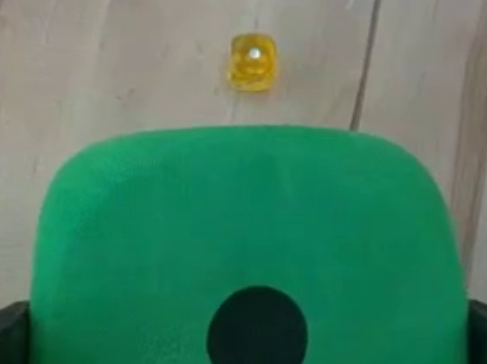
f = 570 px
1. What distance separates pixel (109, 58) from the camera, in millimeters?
182
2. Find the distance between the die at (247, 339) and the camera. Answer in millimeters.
96
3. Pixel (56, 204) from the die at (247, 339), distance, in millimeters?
42
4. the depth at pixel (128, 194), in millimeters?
100
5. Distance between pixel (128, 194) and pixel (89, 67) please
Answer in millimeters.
95
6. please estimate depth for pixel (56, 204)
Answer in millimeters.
102
